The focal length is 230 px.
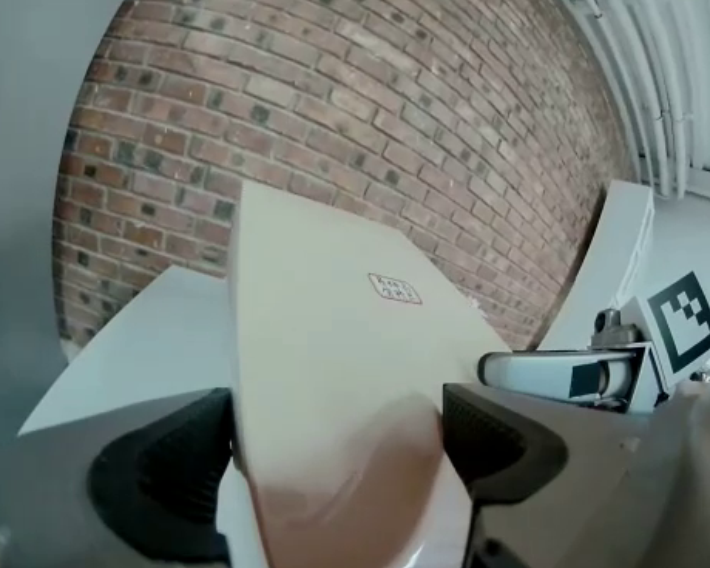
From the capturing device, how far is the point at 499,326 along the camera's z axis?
1047mm

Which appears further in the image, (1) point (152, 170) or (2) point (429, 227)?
(2) point (429, 227)

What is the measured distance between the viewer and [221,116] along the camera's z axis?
0.388 m

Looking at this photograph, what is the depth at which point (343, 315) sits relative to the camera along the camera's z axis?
111mm

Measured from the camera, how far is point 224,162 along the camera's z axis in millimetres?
433

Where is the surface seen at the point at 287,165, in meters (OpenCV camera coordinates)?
(-0.151, -0.273, 0.484)

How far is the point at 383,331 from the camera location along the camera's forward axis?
11.6 cm

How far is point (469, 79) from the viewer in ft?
1.723

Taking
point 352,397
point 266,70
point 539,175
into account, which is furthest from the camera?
point 539,175

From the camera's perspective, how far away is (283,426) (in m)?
0.068

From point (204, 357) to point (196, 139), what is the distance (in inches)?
17.86

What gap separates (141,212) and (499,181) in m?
1.060

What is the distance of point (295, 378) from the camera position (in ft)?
0.268

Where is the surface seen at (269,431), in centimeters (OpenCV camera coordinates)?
(-2.7, 4.8, 6.5)

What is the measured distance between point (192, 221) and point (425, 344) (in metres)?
0.562

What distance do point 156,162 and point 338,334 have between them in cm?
58.5

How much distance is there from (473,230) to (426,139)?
34.6 centimetres

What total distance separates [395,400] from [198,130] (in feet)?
1.961

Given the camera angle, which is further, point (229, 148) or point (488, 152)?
point (488, 152)

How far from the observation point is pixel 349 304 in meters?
0.117

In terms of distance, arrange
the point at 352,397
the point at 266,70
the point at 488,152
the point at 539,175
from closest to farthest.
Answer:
the point at 352,397 < the point at 266,70 < the point at 488,152 < the point at 539,175

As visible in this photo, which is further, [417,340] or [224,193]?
[224,193]

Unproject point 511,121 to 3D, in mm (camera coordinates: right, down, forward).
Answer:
(552, -553, 626)
